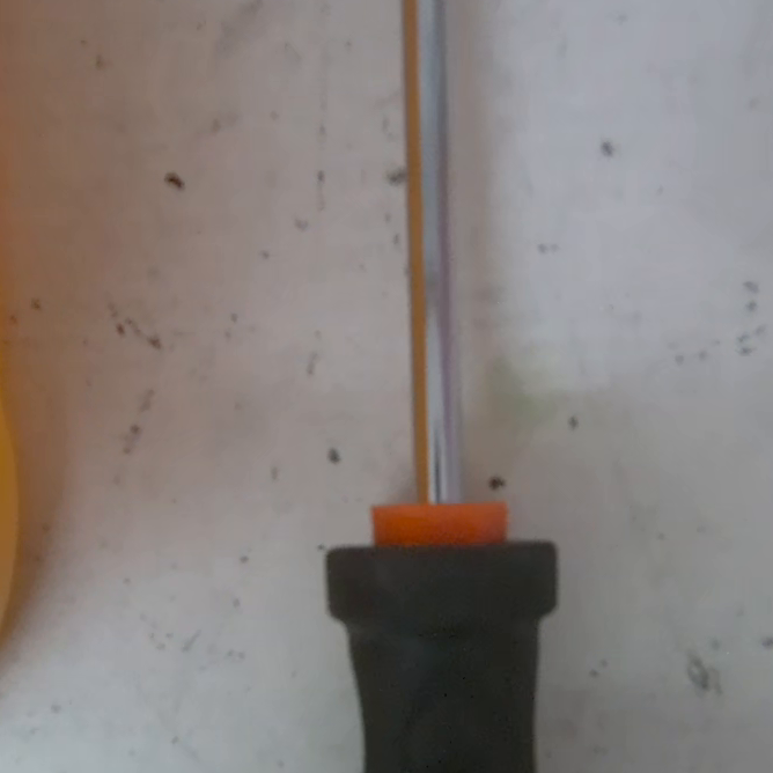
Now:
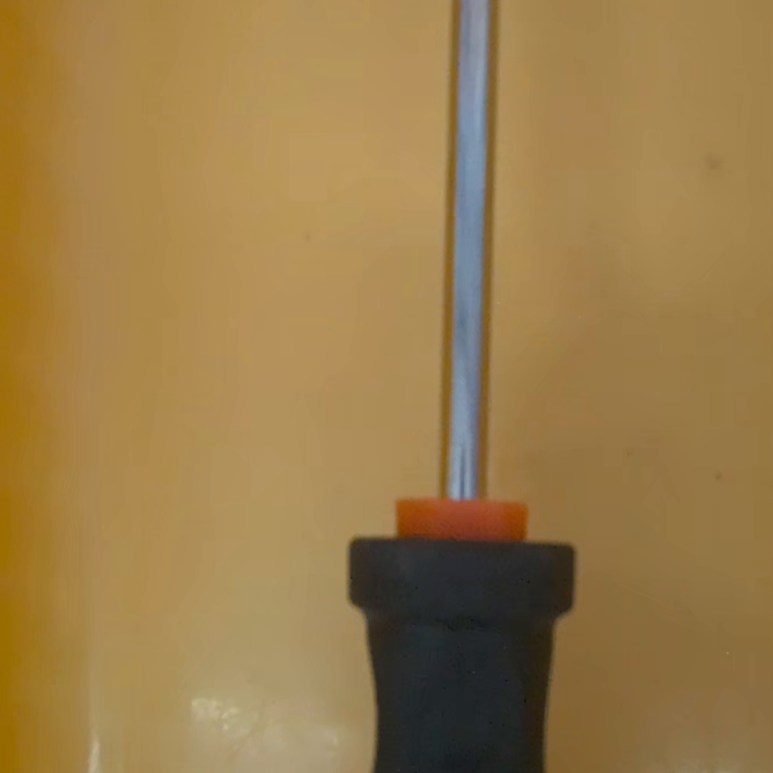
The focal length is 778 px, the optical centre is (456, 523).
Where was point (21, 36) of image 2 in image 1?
out of view
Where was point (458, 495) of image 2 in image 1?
moved
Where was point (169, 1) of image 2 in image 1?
out of view
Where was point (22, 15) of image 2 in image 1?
out of view
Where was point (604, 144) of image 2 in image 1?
out of view
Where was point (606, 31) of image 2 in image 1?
out of view
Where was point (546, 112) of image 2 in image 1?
out of view
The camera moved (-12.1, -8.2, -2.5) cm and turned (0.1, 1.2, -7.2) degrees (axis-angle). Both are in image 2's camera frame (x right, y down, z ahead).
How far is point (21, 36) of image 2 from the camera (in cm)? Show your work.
Same point in image 1: out of view, so can't triangulate
Estimated depth ~ 10.6 cm
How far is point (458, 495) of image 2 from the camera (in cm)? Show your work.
Same point in image 1: it moved, so can't triangulate
Estimated depth ~ 8.8 cm
